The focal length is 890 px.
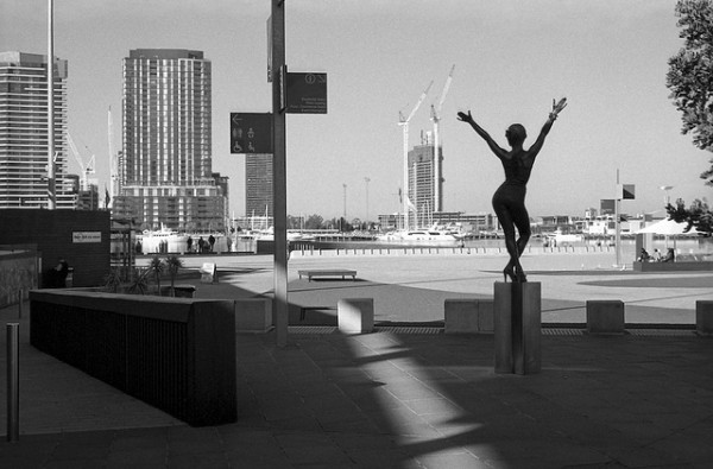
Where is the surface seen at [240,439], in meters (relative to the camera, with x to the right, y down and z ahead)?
(-0.98, 1.74, 7.57)

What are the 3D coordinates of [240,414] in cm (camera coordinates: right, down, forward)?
(-112, 174, 862)

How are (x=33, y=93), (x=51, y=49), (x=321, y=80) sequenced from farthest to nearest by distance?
(x=33, y=93), (x=51, y=49), (x=321, y=80)

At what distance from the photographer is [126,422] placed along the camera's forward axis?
8344 millimetres

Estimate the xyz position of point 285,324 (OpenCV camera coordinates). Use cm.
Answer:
(-109, 139, 1379)

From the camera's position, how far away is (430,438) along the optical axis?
7629mm

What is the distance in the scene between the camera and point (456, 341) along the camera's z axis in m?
14.7

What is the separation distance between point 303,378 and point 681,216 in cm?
536

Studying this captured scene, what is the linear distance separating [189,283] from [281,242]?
66.7 ft

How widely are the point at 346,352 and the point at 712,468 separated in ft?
23.8

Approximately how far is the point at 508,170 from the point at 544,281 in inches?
865

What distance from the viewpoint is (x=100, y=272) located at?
103 feet

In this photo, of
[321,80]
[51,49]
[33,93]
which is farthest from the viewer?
[33,93]

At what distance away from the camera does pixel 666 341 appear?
14.6m

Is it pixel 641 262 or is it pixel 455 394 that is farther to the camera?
pixel 641 262

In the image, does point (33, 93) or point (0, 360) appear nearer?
point (0, 360)

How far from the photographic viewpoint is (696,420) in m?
8.36

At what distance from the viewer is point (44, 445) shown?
735cm

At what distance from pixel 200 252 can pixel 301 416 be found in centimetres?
5998

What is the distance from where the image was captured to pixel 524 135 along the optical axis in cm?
1155

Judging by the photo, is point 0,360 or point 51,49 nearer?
point 0,360

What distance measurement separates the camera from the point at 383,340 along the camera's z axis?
14789 mm

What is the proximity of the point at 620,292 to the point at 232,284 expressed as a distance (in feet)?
44.1
